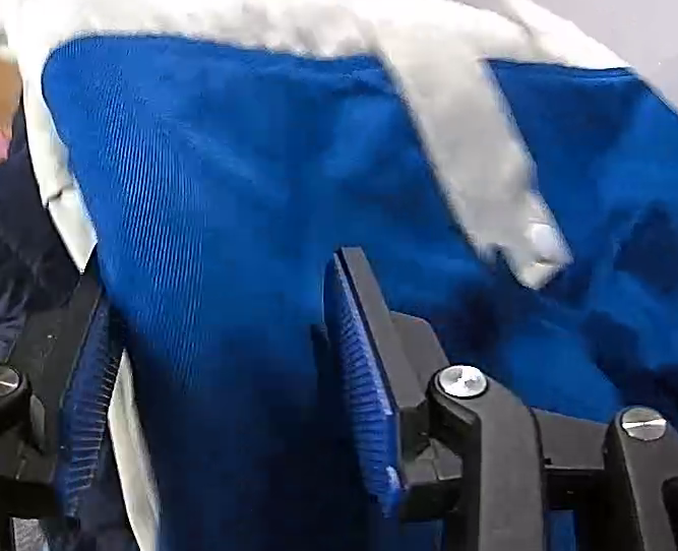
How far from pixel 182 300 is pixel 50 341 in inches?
1.09

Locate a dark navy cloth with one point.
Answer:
[6, 245]

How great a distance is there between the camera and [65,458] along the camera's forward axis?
0.242 ft

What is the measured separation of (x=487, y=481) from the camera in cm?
7.0

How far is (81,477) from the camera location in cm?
8.0

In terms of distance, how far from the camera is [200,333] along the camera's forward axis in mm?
111

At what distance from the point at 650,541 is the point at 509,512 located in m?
0.018

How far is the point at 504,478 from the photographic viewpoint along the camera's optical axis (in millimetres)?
70

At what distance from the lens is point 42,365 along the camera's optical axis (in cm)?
8.3

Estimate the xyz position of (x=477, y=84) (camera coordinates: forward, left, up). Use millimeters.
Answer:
(209, -50, 64)

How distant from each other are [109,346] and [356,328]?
0.041 metres

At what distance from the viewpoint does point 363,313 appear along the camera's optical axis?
103mm

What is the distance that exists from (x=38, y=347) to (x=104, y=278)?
0.083 ft

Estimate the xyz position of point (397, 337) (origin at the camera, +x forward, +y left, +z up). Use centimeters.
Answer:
(9.8, -0.9, -1.0)

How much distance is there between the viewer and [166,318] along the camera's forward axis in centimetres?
10.9
